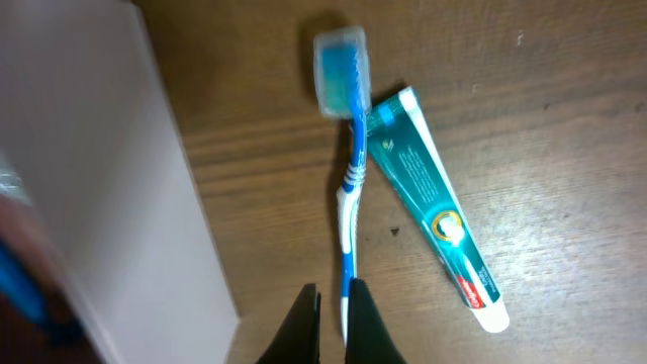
(1) Which is more close to camera, the point at 129,108 or the point at 217,42?
Solution: Closer: the point at 129,108
(2) In three-dimensional space, how far apart are the point at 560,220 and the point at 60,251?
Solution: Looks like 0.226 m.
(3) I'd like to know the distance between the point at 274,76 and the point at 129,108.
Solution: I'd say 0.067 m.
(4) What distance is the point at 560,220 from the camera at?
Solution: 0.183 m or so.
(5) Report the depth value at the point at 60,251.
Solution: It's about 0.086 m away.
(6) how far the point at 217,42 from the point at 430,308
Solution: Looks like 0.196 m.
(7) Is it the case that the point at 430,308 is closer to the camera than the point at 474,171?
Solution: no
